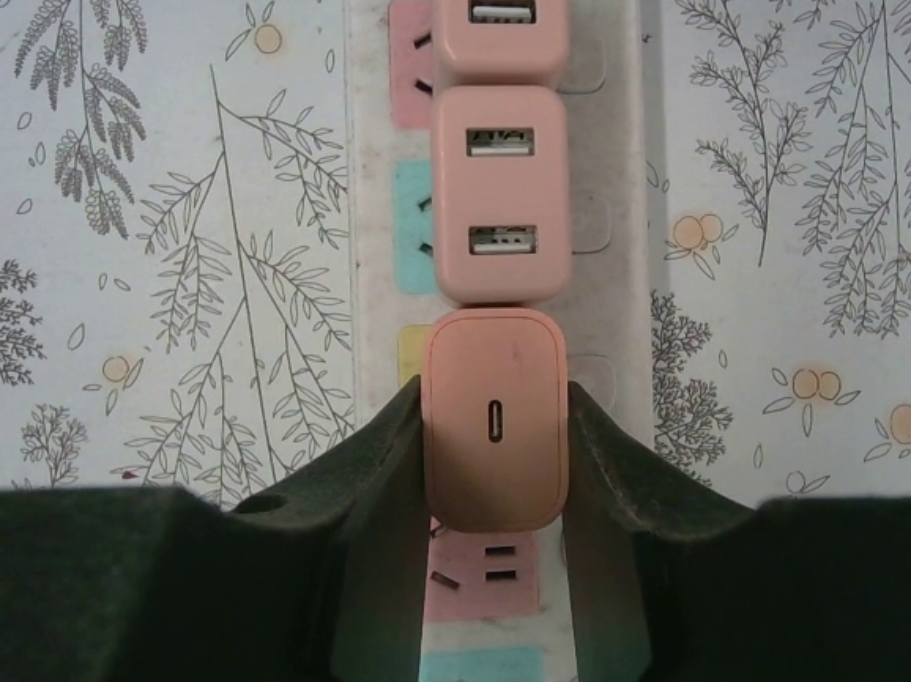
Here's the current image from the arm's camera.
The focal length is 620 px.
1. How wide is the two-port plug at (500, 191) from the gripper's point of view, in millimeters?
25 mm or so.
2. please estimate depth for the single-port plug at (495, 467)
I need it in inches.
It's 4.6 in away.
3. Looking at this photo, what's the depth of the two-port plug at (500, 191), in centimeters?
Approximately 11.3 cm.
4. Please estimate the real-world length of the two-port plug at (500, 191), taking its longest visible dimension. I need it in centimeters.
It comes to about 4.0 cm.
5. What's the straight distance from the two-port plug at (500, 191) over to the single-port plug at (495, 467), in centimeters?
They're about 5.1 cm apart.
